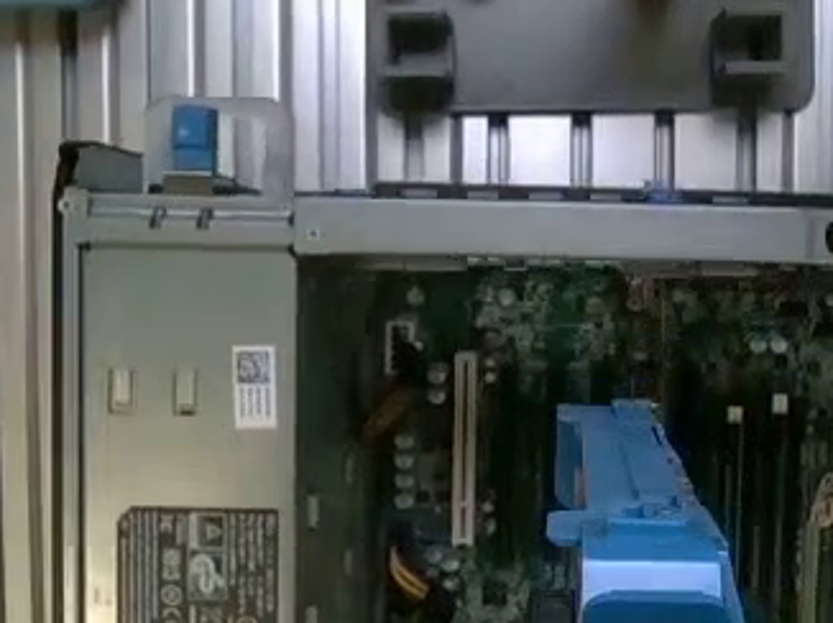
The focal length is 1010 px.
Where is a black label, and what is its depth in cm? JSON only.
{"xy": [198, 570], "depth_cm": 31.3}
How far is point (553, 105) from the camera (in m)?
0.471
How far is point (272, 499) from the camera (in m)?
0.313
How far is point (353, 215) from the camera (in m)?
0.304
